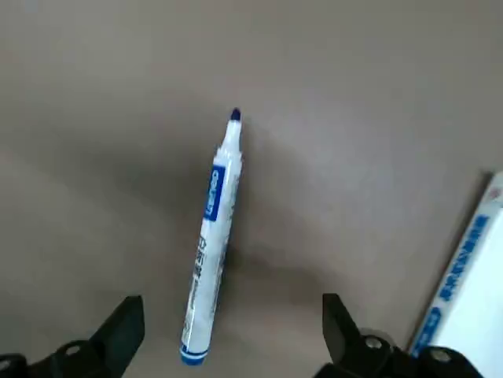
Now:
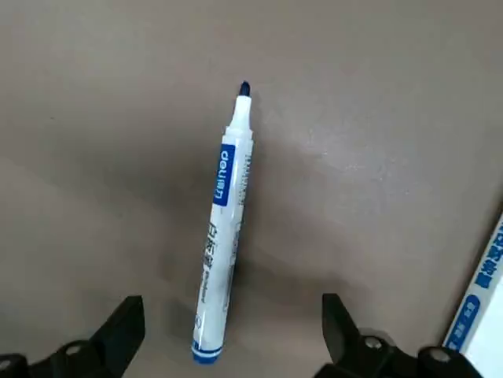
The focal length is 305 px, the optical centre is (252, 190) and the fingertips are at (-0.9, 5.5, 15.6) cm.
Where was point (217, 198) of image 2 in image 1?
[207, 214]
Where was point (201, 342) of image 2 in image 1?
[189, 344]
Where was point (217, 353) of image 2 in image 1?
[203, 355]
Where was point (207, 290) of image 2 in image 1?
[195, 298]
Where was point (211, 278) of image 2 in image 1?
[199, 286]
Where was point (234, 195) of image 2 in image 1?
[223, 212]
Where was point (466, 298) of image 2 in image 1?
[431, 309]
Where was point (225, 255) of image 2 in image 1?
[213, 266]
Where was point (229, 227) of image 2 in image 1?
[217, 241]
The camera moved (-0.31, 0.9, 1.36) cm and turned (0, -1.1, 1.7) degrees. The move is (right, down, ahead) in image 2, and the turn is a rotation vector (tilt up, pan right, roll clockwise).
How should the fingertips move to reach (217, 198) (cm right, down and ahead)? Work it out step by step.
Match in image 1: (207, 214)
Lens distortion: small
Corrected for the turn = (207, 214) rotated by (0, 1.1, -1.7) degrees = (214, 215)
Parallax in y = 215 - 198 = 17 px
Pixels from centre = 215 - 190 = 25 px
Depth = (focal length × move down - pixels from centre × move ahead) / parallax = (305 × 0.9 - 25 × 1.36) / 17 = (274.5 - 34) / 17 = 240.5 / 17 = 14.1 cm
Right of the camera = (x - centre x) × depth / focal length = (217 - 252) × 14.1 / 305 = -1.6 cm
Down from the camera = (y - centre y) × depth / focal length = (198 - 190) × 14.1 / 305 = 0.4 cm
Offset = (right, down, depth) - fingertips = (-1.6, 0.4, 14.1) - (-0.9, 5.5, 15.6) = (-0.7, -5.1, -1.5) cm
Between the fingers? no
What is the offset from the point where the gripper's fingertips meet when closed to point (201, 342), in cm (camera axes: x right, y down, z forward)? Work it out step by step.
Match in image 1: (189, 344)
Lens distortion: small
Corrected for the turn = (189, 344) rotated by (0, 1.1, -1.7) degrees = (200, 345)
Parallax in y = 345 - 342 = 3 px, too small to triangulate
Depth by eye ≈ 14.8 cm
Right of the camera = (x - centre x) × depth / focal length = (201 - 252) × 14.8 / 305 = -2.5 cm
Down from the camera = (y - centre y) × depth / focal length = (342 - 190) × 14.8 / 305 = 7.4 cm
Offset = (right, down, depth) - fingertips = (-2.5, 7.4, 14.8) - (-0.9, 5.5, 15.6) = (-1.6, 1.9, -0.8) cm
Between the fingers? no
